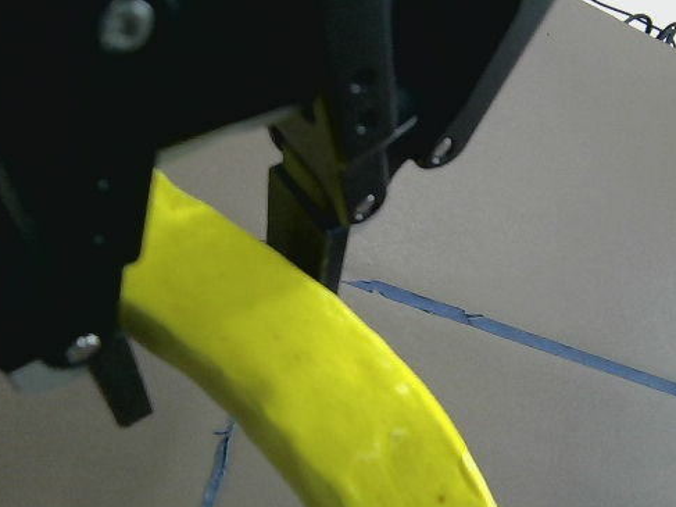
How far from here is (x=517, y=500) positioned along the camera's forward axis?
1.187 ft

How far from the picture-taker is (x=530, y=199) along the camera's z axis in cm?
48.1

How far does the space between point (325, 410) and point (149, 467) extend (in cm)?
21.9

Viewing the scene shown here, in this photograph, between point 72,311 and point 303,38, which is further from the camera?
point 72,311

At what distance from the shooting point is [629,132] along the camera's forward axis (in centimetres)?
56.2

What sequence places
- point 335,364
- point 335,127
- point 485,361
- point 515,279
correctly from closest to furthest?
point 335,127
point 335,364
point 485,361
point 515,279

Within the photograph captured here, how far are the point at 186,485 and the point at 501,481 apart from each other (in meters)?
0.176

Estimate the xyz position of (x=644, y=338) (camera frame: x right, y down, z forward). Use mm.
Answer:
(223, 62, 453)

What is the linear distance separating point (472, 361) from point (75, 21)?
0.355 metres

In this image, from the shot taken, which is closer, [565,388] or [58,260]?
[58,260]

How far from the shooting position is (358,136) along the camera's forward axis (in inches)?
4.19

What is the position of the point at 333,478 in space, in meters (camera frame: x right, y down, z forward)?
(-0.001, 0.041, 0.117)

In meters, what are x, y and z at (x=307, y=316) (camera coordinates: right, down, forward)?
(-0.006, 0.013, 0.129)

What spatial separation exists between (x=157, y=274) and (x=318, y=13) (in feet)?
0.218

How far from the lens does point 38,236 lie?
0.093m

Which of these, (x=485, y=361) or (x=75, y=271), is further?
(x=485, y=361)

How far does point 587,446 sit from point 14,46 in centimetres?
40.3

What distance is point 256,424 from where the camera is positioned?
0.123 meters

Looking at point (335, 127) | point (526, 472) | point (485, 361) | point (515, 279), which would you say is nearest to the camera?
point (335, 127)

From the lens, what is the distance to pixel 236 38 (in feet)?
0.269

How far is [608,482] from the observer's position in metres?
0.387

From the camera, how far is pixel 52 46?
73 millimetres

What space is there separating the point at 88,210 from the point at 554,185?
455mm
